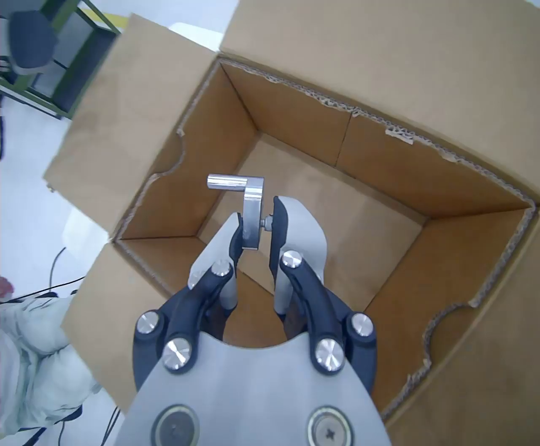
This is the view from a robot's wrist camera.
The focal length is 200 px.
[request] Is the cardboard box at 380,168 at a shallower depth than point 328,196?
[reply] Yes
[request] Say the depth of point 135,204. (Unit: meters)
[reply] 0.217 m
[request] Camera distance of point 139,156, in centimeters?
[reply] 21.0 cm
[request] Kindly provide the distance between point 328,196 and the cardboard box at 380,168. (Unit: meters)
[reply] 0.094 m
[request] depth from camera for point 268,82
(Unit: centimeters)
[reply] 18.7 cm
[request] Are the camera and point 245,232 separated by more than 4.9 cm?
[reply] Yes
